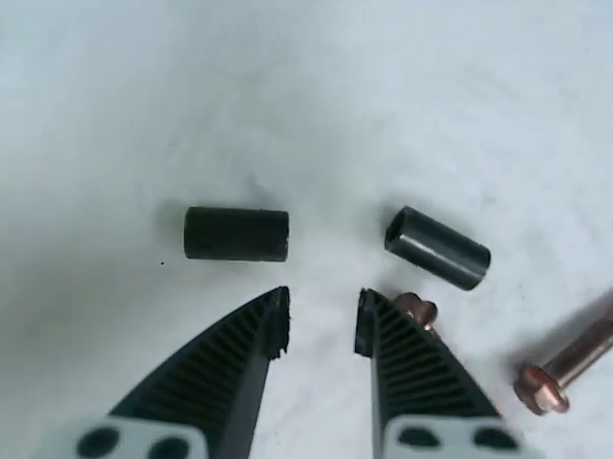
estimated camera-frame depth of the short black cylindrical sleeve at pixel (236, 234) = 5.7 inches
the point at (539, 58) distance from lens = 6.6 inches
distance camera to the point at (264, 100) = 6.2 inches
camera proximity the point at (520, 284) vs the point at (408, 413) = The point at (408, 413)
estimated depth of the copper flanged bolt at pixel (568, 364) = 6.1 inches
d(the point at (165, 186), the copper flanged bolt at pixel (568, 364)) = 6.0 inches
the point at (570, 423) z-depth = 6.5 inches
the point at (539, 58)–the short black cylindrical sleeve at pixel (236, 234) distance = 5.2 inches
